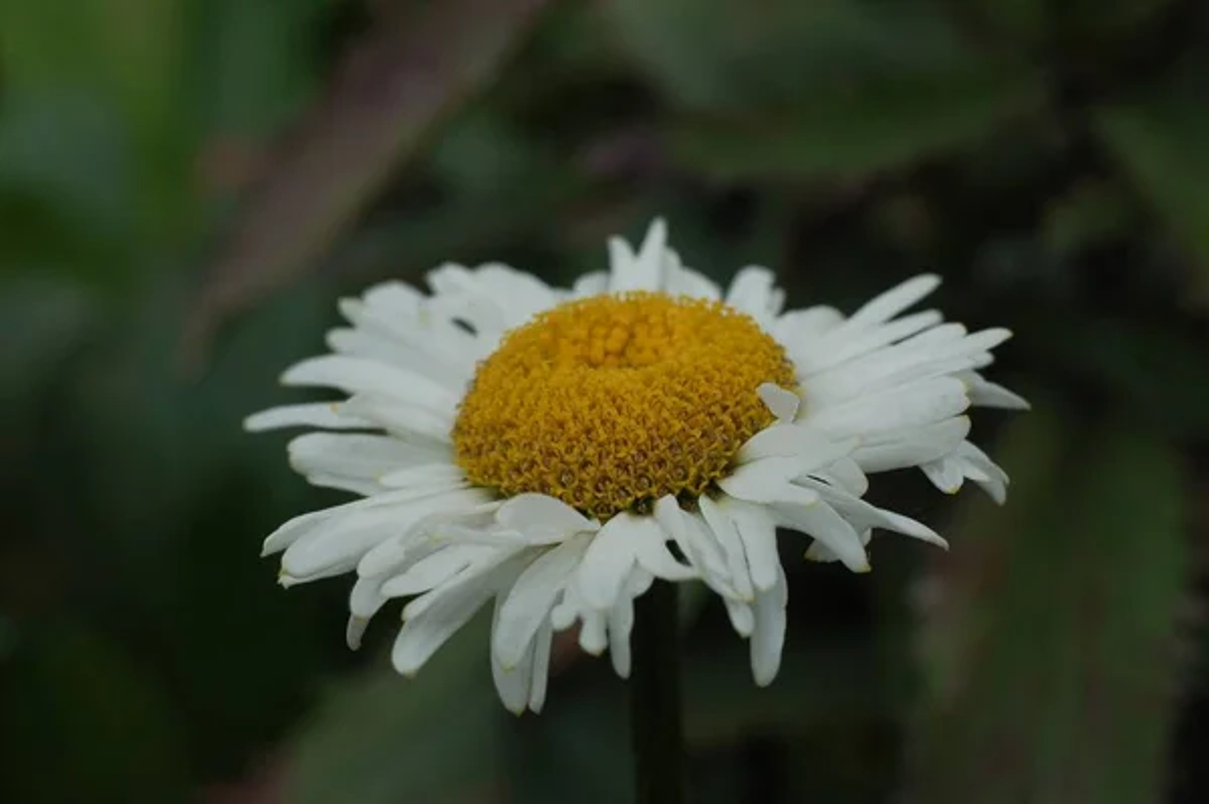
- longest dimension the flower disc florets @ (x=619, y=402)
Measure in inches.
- About 1.1 in, I think.
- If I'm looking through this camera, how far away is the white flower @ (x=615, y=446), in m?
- Maybe 0.171 m.
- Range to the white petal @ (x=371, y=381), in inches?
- About 7.5 in.
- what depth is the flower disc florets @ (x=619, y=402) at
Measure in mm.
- Around 174 mm.
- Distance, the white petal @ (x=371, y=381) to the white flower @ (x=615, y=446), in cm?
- It's about 3.0 cm.
